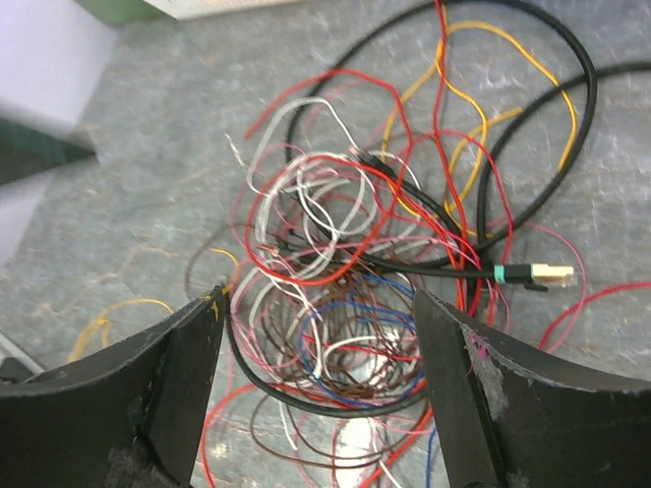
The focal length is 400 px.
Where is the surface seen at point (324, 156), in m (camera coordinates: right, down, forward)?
(0.001, -0.080, 0.359)

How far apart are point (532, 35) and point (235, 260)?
0.326 meters

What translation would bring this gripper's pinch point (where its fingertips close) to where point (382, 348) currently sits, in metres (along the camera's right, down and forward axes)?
(0.046, 0.057, 0.148)

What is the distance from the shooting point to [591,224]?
262mm

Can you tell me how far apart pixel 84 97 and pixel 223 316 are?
719mm

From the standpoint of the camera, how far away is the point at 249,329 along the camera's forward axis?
0.357 meters

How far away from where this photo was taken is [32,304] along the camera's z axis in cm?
53.7

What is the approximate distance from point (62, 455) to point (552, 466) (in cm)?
7.6

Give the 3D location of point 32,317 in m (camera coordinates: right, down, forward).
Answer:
(-0.391, 0.098, 0.527)

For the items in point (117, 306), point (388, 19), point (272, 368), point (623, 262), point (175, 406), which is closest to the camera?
point (175, 406)

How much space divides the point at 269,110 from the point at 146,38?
336 mm

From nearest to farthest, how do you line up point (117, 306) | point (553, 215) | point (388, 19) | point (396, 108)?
point (553, 215)
point (396, 108)
point (388, 19)
point (117, 306)

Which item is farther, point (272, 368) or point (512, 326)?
point (272, 368)

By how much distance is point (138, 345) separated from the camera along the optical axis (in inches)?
3.66

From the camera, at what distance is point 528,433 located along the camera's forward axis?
68 millimetres

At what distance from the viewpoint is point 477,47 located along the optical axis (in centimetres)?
34.3

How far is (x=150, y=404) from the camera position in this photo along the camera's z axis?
0.280 ft

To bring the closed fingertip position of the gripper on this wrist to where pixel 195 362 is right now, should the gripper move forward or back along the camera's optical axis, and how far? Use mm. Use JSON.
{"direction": "back", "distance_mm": 33}

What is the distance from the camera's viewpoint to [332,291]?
12.59 inches

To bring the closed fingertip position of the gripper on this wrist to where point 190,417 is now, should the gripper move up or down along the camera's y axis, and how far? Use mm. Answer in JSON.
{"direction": "down", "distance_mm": 28}

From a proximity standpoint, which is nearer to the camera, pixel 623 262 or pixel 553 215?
pixel 623 262

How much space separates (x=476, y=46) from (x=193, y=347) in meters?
0.351

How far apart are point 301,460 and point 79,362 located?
0.260 metres

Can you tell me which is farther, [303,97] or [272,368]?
[303,97]

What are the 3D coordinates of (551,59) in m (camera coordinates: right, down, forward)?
(0.180, -0.146, 0.309)

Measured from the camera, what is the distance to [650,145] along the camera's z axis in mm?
261

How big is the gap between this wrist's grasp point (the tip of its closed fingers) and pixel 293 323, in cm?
19.5
